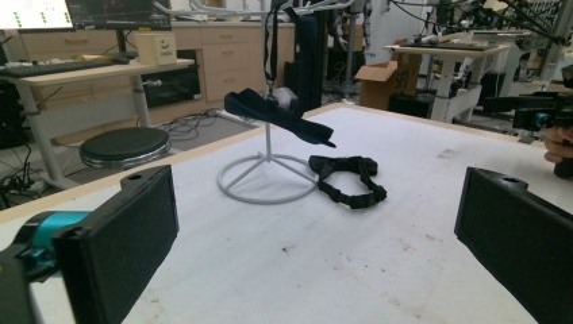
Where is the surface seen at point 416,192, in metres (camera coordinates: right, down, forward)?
(0.166, 0.039, 0.374)

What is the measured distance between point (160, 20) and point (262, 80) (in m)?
1.60

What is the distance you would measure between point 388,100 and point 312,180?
200.3cm

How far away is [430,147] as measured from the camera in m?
0.51

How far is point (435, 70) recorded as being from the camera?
11.933ft

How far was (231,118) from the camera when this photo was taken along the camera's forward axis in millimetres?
2773

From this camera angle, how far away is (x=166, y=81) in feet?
8.58

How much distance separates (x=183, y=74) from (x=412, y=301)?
2.83 meters

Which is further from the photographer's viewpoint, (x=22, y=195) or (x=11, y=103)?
(x=11, y=103)

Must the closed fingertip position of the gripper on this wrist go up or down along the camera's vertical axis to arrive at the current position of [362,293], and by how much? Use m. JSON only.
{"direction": "down", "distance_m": 0.098}

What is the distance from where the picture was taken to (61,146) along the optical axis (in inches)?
85.54

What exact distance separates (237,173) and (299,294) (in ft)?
0.73

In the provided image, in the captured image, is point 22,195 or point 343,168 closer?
point 343,168

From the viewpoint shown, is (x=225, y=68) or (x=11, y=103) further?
(x=225, y=68)

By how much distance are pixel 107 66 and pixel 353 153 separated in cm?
142.3

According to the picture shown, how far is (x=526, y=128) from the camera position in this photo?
0.35 m

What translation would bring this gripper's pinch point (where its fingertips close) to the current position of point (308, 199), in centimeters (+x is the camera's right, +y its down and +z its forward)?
(1.7, 3.8, 24.4)

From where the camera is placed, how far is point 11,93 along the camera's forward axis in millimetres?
1975

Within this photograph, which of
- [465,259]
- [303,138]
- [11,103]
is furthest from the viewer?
[11,103]

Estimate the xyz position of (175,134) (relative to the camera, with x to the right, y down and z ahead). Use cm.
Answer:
(-91.1, -22.6, 238.9)

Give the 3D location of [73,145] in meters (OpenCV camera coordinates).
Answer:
(-1.611, -0.128, 2.200)

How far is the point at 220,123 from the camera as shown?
2.64 m

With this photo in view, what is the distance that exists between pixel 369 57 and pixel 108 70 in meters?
3.16

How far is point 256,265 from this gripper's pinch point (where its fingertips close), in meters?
0.17

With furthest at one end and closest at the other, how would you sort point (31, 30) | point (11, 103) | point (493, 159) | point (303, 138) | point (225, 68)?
point (225, 68) > point (11, 103) > point (31, 30) > point (493, 159) > point (303, 138)

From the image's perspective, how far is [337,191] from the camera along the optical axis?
0.35 meters

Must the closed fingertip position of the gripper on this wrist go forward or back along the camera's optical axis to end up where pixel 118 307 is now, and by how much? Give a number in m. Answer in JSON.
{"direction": "back", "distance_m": 0.053}
